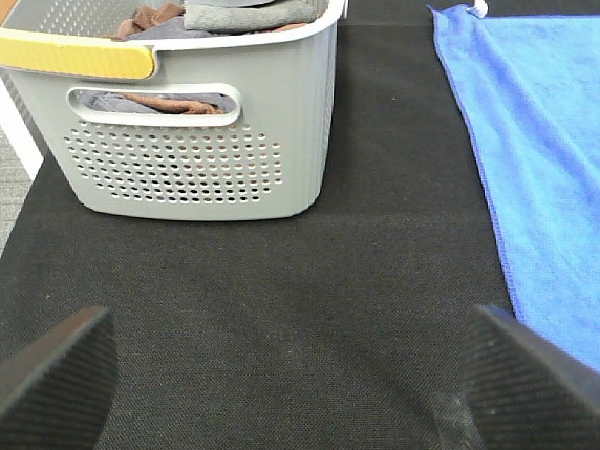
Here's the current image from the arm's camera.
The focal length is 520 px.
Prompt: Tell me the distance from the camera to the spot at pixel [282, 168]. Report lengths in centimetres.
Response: 41.2 centimetres

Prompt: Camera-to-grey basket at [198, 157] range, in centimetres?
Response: 40.1 centimetres

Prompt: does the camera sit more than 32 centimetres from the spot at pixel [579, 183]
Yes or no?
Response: Yes

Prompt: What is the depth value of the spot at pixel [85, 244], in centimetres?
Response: 45.7 centimetres

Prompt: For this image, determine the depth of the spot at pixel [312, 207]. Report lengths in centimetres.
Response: 47.9 centimetres

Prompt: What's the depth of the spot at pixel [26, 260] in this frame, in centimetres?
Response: 44.7 centimetres

